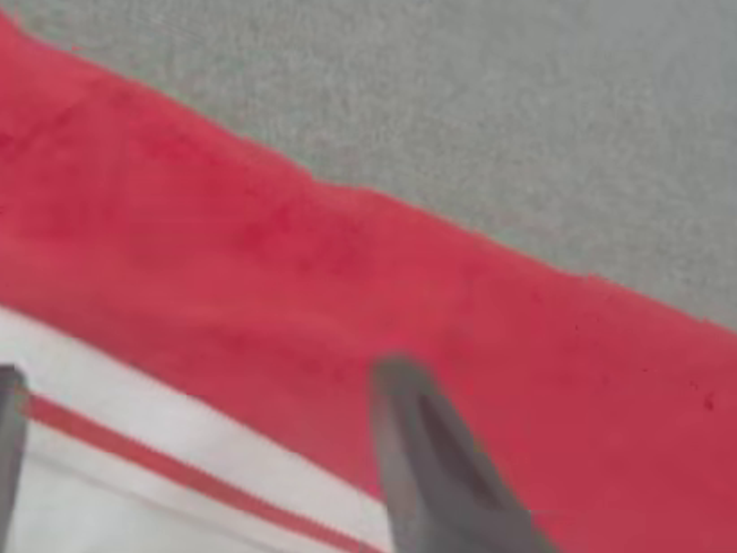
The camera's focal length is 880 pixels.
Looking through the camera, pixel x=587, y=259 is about 252 millimeters away.
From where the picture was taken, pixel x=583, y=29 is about 309 millimeters away.
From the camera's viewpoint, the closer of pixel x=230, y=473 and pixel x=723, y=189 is pixel x=230, y=473.
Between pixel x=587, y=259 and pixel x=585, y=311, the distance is 28 millimeters.
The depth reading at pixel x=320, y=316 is 186 millimeters.
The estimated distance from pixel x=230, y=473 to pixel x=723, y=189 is 211 millimeters.
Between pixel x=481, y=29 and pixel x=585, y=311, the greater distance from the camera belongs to pixel x=481, y=29.
